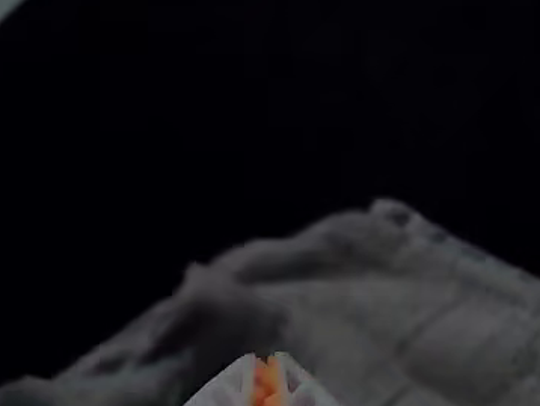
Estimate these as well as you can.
distance camera the surface at column 472, row 258
I need it in centimetres.
23.2 cm.
Give me the range from the camera to the surface at column 388, row 230. I need it in centimetres.
25.1 cm.
From where this photo was taken, how far away is the surface at column 397, row 234 in centimetres?
24.9 cm.
What's the camera depth reading for the surface at column 279, row 239 in centimetres?
27.1 cm.
